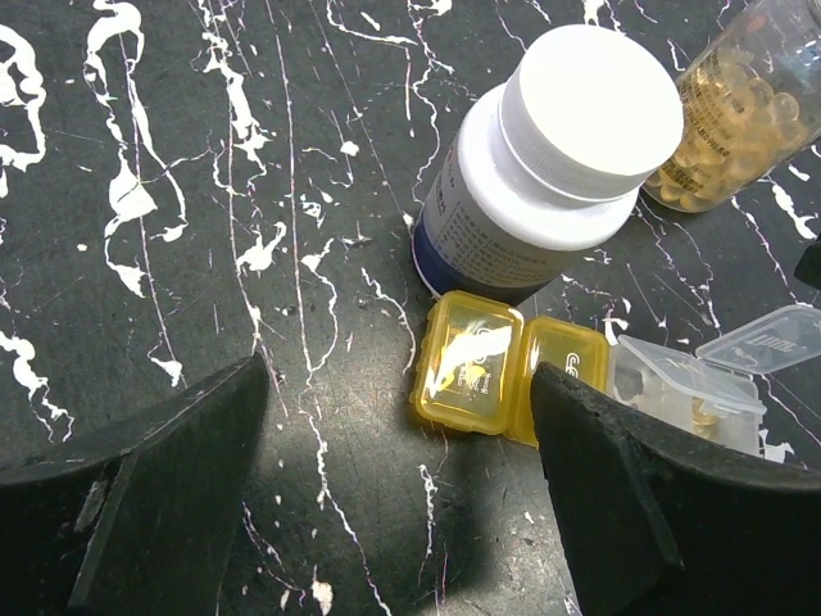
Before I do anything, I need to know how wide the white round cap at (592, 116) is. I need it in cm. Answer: 3.7 cm
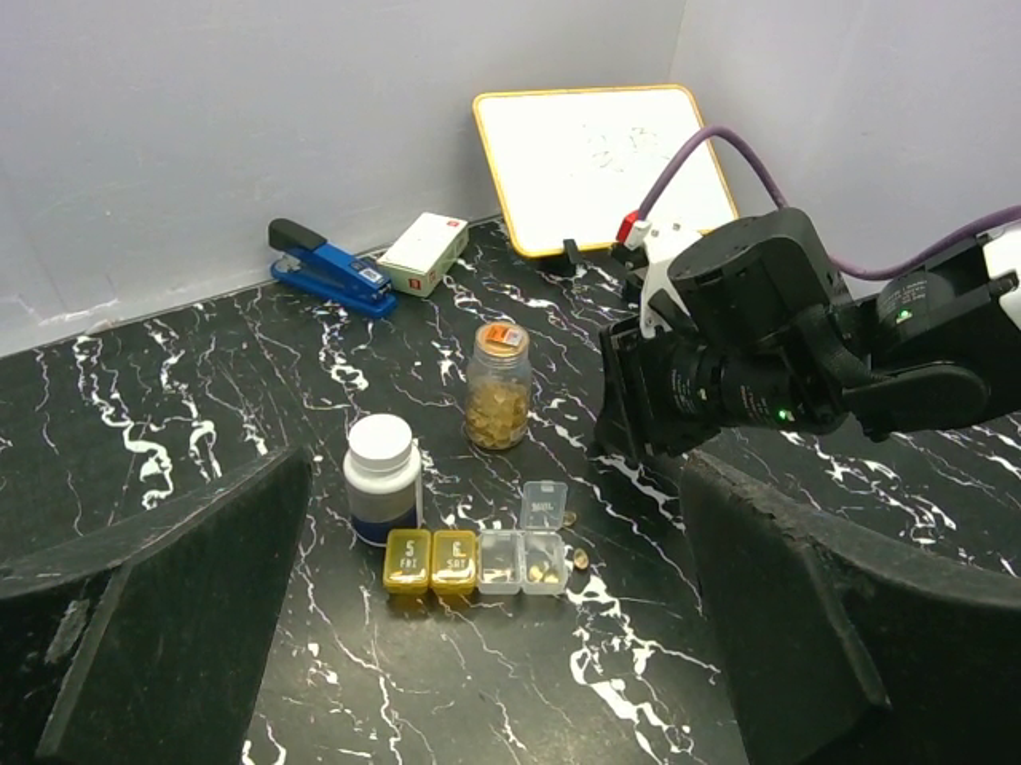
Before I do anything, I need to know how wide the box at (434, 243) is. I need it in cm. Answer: 6.3 cm
